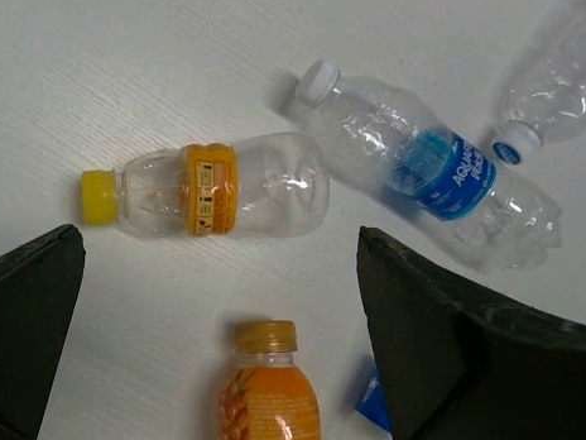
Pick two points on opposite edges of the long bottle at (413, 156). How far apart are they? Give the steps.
Real size ≈ 21.9 cm
Endpoints: (295, 92), (560, 237)
Size in pixels = √((560 − 295)² + (237 − 92)²) = 302 px
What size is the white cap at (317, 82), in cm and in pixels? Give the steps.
Real size ≈ 3.1 cm
Endpoints: (301, 102), (333, 64)
Size in pixels = √((333 − 301)² + (102 − 64)²) = 50 px
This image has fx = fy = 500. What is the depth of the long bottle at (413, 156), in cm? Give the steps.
Depth = focal length × real size ÷ size in pixels = 500 × 21.9 ÷ 302 = 36.3 cm
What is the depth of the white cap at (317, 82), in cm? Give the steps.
Depth = focal length × real size ÷ size in pixels = 500 × 3.1 ÷ 50 = 31.0 cm
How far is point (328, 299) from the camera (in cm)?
36.3
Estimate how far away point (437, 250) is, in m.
0.396
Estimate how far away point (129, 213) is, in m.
0.285
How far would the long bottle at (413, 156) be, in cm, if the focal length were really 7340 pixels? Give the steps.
Depth = focal length × real size ÷ size in pixels = 7340 × 21.9 ÷ 302 = 532.3 cm
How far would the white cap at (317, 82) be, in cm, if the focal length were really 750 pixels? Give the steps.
Depth = focal length × real size ÷ size in pixels = 750 × 3.1 ÷ 50 = 46.5 cm
